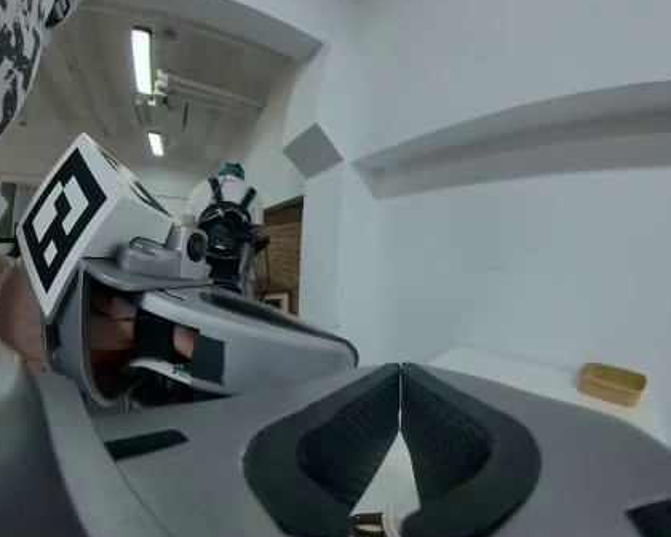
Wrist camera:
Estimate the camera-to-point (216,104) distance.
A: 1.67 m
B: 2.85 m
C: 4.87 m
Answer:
B
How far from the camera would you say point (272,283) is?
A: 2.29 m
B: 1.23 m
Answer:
A
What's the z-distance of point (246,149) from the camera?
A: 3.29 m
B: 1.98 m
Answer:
A
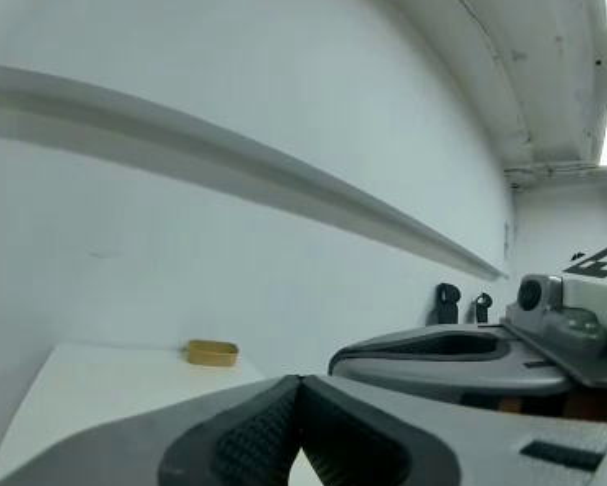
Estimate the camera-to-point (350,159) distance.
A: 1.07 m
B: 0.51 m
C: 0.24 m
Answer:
A
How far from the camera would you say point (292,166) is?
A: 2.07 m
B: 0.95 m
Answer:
B
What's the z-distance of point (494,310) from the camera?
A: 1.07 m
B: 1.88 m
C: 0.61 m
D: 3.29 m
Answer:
D
